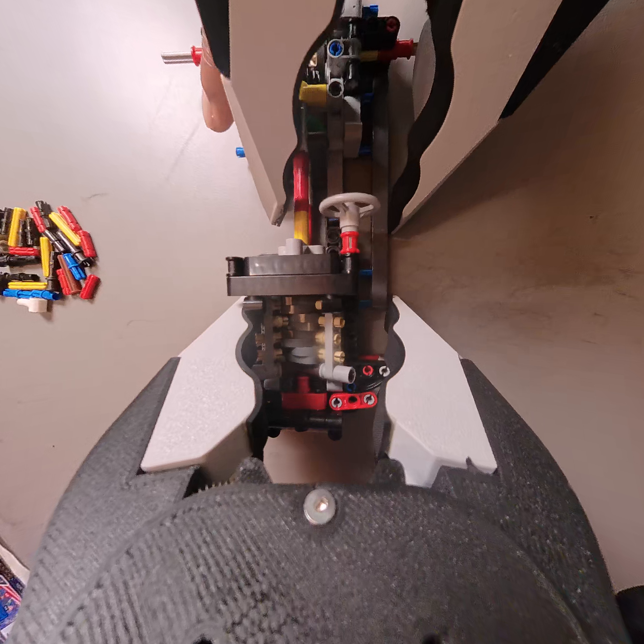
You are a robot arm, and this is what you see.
the surface at (x=455, y=46) distance from lens ... 0.073 metres
the surface at (x=579, y=357) distance from viewpoint ... 0.150 metres
Euclidean the surface at (x=471, y=82)–the surface at (x=180, y=398) ... 0.125 metres
farther from lens, the surface at (x=135, y=242) or the surface at (x=328, y=344) ... The surface at (x=135, y=242)
the surface at (x=471, y=82) distance to camera ... 0.080 metres
